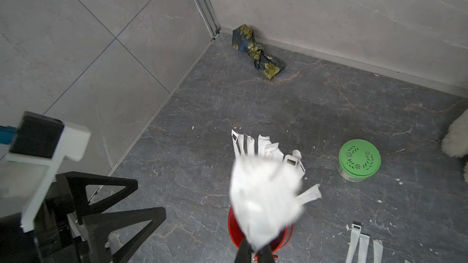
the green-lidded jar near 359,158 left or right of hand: right
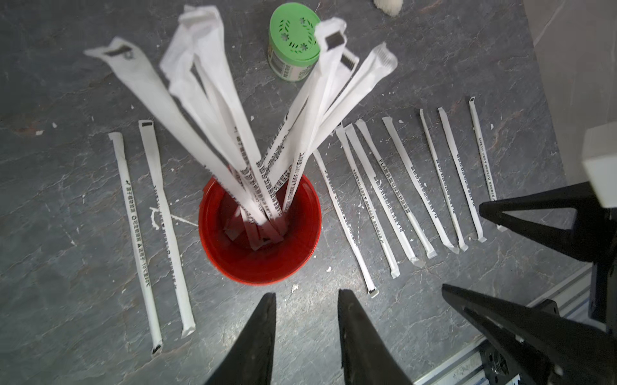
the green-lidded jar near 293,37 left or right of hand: left
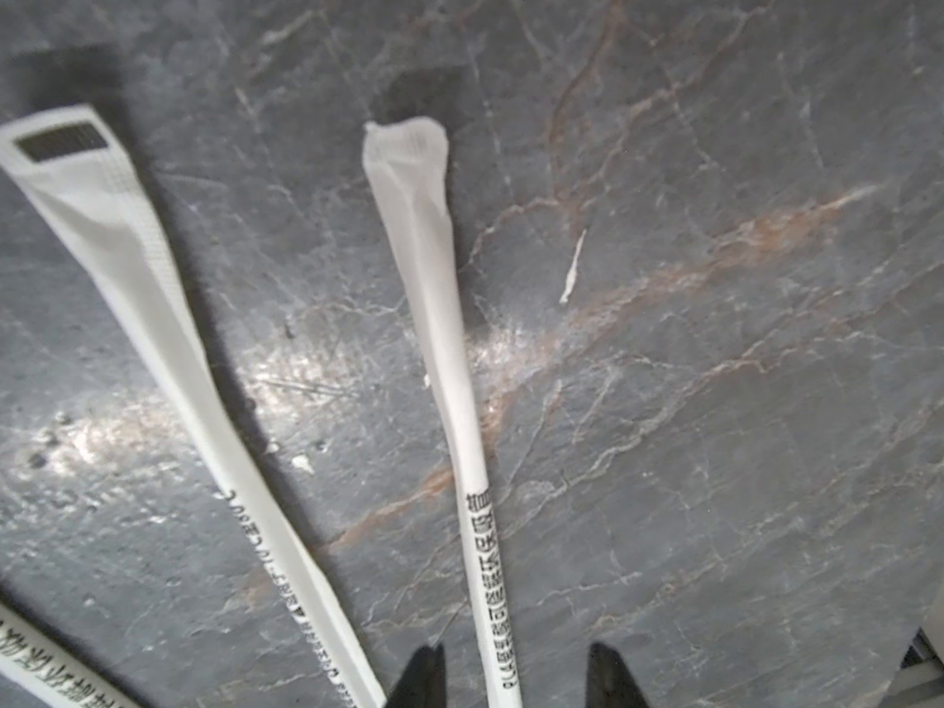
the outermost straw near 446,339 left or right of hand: left
